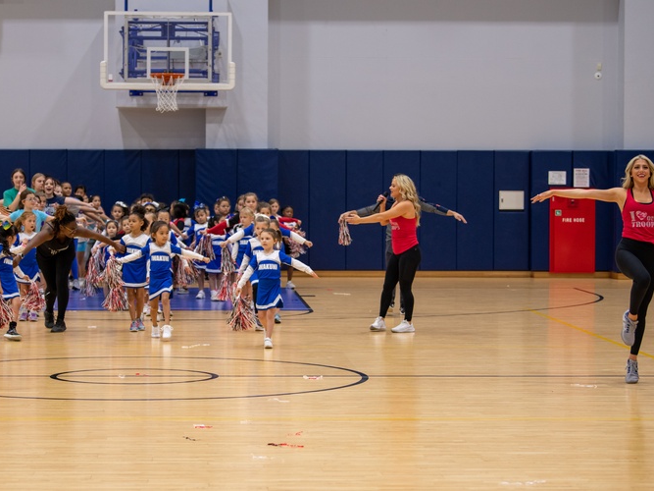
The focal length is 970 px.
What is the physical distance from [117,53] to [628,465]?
17361mm

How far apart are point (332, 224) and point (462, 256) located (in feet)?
10.4

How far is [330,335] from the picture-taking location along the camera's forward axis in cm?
1283

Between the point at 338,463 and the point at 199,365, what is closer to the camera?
the point at 338,463

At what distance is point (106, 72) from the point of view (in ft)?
68.0

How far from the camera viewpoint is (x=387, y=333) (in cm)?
1325

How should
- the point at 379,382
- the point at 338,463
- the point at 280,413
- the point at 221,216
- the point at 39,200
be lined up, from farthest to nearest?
1. the point at 221,216
2. the point at 39,200
3. the point at 379,382
4. the point at 280,413
5. the point at 338,463

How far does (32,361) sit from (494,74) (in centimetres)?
1593

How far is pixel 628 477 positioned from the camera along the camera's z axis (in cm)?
619

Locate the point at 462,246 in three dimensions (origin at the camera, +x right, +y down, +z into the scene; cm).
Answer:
(319, 3, 2325)

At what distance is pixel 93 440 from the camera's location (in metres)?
6.89

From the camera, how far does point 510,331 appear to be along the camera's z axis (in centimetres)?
1354

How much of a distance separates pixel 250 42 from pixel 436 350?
39.9 feet

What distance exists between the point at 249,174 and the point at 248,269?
32.8 feet

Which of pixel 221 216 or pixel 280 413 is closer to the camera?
pixel 280 413

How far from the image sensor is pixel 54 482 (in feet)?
19.1

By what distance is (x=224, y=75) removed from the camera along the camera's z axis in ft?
69.9

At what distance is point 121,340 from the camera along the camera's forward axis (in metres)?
12.1

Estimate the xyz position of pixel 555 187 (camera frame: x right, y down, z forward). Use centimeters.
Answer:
(527, -135, 2289)

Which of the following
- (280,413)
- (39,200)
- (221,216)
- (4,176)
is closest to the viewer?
(280,413)

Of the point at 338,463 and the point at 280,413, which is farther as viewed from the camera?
the point at 280,413

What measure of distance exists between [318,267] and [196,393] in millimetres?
14387

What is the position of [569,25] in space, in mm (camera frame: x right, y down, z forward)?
(5774, -5261, 23661)
